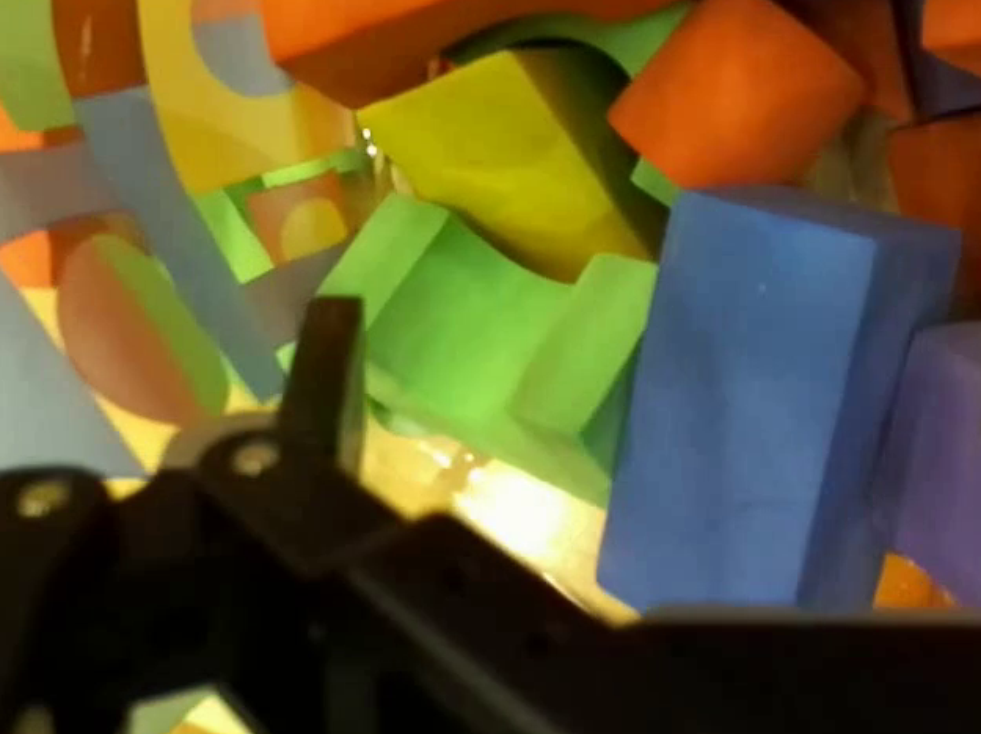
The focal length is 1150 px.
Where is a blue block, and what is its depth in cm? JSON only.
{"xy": [802, 290], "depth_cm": 18.4}
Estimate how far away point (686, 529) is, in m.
0.196
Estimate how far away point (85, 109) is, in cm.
21.0
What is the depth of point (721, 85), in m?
0.214
